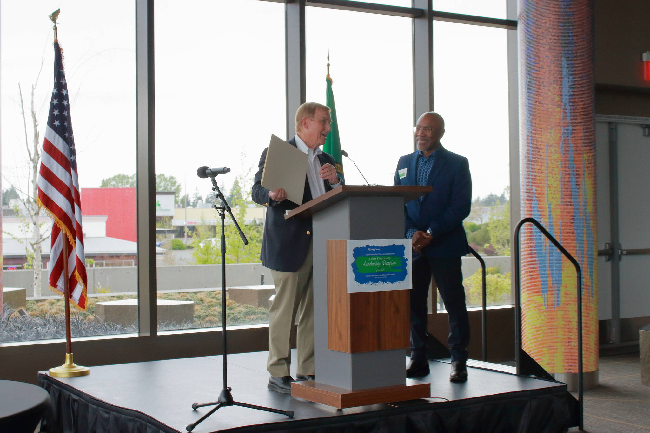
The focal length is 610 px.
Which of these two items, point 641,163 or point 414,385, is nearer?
point 414,385

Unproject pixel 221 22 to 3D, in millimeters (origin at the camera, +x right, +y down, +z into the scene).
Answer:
(-856, -1610, 5059)

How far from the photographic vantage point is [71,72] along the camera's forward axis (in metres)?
4.61

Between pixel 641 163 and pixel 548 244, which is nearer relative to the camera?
pixel 548 244

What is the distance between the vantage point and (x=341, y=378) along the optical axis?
2.76m

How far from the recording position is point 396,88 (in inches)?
224

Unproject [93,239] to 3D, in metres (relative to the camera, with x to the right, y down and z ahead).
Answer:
(-1.78, 0.18, 4.70)

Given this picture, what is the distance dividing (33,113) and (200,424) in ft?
9.50

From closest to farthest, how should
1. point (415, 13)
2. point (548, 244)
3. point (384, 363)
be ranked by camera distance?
point (384, 363) < point (548, 244) < point (415, 13)

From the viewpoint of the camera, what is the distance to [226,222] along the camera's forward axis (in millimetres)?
5301

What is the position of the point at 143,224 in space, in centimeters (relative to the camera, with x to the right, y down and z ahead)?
(-138, 6, 465)

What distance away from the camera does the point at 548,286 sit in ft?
15.9

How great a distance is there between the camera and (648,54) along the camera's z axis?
6152 millimetres

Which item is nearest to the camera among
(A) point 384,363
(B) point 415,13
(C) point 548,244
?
(A) point 384,363

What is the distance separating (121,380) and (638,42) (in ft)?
18.9

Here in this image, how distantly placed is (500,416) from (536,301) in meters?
1.94

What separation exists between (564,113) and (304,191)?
2.64 m

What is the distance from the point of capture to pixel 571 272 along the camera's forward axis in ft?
15.8

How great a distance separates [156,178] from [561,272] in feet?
10.7

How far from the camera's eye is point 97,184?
463cm

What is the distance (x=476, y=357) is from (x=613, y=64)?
3187 millimetres

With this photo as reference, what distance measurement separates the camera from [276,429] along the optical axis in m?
2.60

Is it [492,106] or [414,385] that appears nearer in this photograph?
[414,385]
